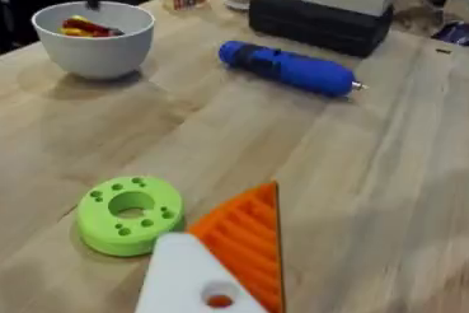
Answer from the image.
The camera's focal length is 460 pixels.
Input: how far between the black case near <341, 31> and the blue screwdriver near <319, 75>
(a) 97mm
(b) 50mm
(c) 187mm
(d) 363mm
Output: (c) 187mm
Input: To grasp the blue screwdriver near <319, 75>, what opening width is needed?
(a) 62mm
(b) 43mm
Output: (b) 43mm
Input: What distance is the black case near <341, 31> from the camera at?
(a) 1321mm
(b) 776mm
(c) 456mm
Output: (b) 776mm
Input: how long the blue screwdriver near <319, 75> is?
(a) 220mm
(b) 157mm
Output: (a) 220mm
